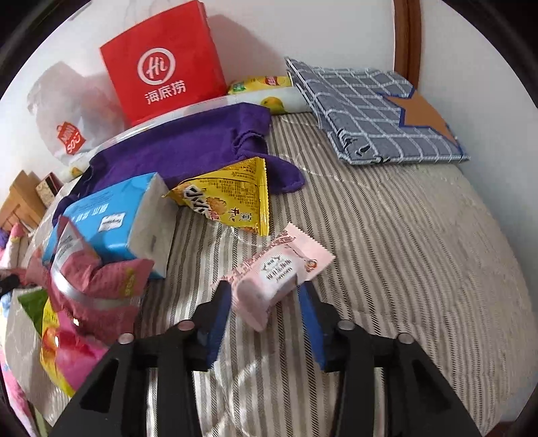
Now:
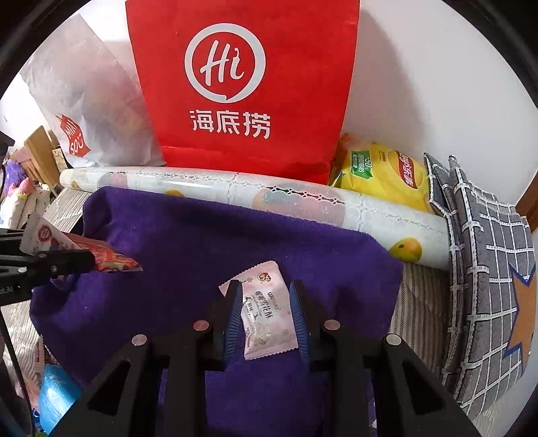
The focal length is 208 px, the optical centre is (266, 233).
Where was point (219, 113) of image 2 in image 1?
[160, 89]
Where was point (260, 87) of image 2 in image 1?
[175, 70]
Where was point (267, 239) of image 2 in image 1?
[194, 126]
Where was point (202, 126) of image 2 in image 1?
[153, 100]
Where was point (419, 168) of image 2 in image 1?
[282, 77]
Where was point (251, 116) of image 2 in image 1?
[174, 84]
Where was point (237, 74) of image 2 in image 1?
[164, 68]
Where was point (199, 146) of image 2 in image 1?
[153, 111]
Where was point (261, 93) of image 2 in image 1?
[176, 72]
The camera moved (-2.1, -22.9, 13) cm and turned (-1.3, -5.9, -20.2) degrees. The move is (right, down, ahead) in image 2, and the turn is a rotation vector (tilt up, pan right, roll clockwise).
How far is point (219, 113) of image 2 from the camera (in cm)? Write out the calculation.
In image 1: (160, 89)
Lens distortion: too large to triangulate
Depth ≈ 18.0 cm
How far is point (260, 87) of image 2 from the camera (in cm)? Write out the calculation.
In image 1: (175, 70)
Lens distortion: too large to triangulate
Depth ≈ 14.8 cm
